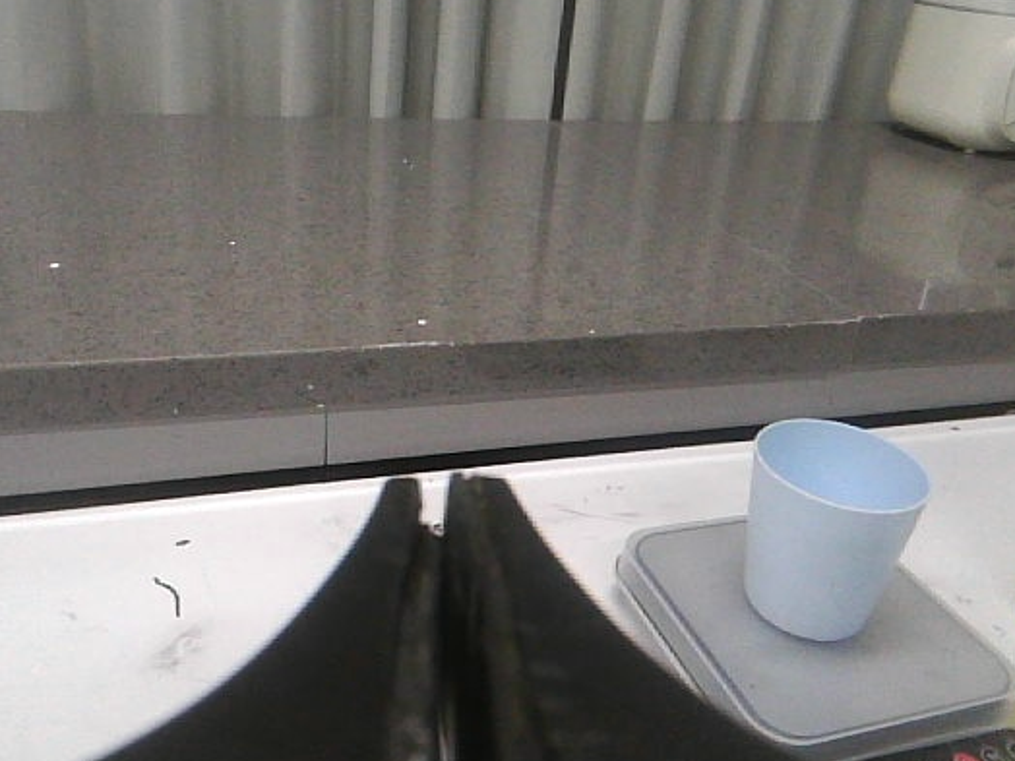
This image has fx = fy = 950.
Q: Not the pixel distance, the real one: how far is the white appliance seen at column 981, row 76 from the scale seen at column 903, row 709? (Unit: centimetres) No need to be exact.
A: The distance is about 95 cm.
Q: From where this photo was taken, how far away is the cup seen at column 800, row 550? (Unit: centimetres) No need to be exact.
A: About 42 cm.
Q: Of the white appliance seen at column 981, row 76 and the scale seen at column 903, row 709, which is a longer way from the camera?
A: Looks like the white appliance.
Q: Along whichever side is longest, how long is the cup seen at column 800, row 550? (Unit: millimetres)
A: It comes to about 102 mm.
